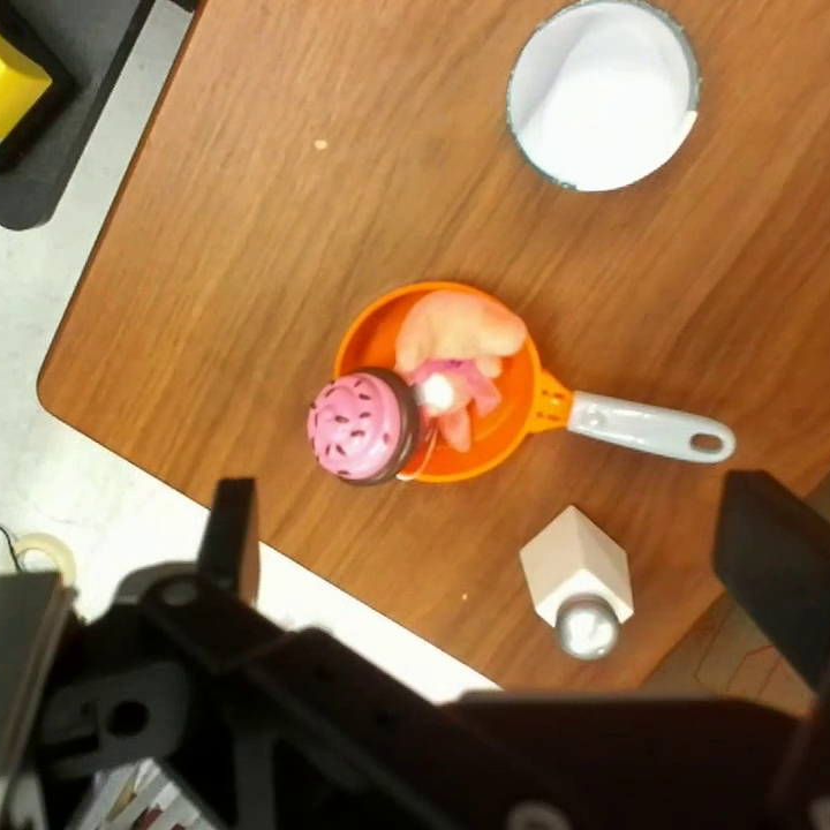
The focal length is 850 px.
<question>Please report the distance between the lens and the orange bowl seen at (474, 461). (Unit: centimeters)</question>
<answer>37.3 cm</answer>
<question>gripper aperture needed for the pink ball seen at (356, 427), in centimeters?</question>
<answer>4.4 cm</answer>
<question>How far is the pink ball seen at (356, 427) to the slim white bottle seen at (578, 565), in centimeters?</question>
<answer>11.1 cm</answer>
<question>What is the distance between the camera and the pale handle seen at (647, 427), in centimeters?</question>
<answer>34.0 cm</answer>
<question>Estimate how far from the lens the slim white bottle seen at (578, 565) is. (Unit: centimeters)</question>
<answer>35.0 cm</answer>
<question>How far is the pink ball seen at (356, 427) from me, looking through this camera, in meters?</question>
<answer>0.329 m</answer>
